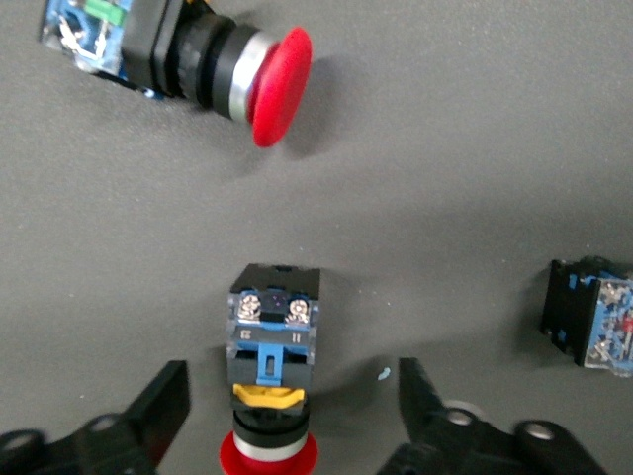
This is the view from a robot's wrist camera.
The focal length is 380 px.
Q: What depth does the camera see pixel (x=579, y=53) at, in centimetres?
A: It's 14.0cm away.
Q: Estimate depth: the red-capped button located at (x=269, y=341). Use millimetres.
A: The camera is 126mm from the red-capped button located at (x=269, y=341).
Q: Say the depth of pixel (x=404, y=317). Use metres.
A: Estimated at 0.161m.
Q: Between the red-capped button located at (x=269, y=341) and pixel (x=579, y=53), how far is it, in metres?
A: About 0.152m apart.
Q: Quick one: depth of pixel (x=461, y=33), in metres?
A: Pixel (x=461, y=33) sits about 0.139m away.
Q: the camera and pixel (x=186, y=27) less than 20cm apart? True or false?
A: True.
